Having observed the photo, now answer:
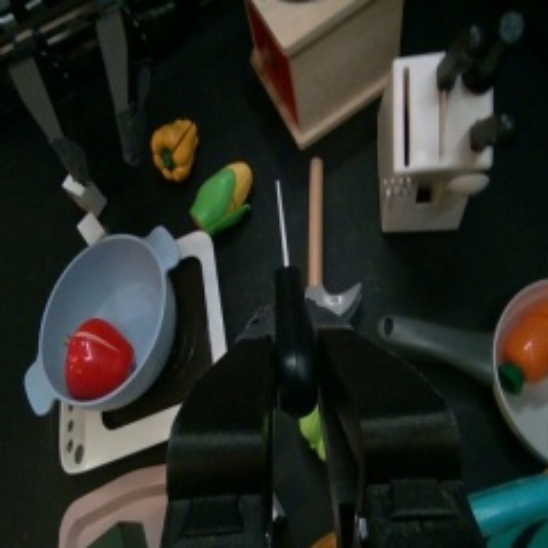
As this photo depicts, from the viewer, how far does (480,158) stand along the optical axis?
0.265 m

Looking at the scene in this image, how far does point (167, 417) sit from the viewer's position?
1.089 feet

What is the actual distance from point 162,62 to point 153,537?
491 millimetres

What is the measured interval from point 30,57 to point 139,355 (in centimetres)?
20.5

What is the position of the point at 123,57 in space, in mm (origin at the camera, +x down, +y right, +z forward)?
(-115, -106, 252)

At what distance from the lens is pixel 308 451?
31.1cm

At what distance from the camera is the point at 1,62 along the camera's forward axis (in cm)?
24.9

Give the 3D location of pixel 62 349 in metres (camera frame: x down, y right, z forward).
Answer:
(0.055, -0.205, 0.344)

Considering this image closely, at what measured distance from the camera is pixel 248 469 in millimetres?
62

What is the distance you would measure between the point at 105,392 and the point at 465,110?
34.6 cm

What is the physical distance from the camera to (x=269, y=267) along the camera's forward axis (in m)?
0.382

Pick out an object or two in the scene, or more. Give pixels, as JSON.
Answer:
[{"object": "knife block", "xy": [435, 126]}, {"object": "bowl", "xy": [119, 308]}]

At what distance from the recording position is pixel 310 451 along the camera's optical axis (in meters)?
0.310

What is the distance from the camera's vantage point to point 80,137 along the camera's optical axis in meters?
0.523

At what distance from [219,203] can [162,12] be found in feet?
0.934
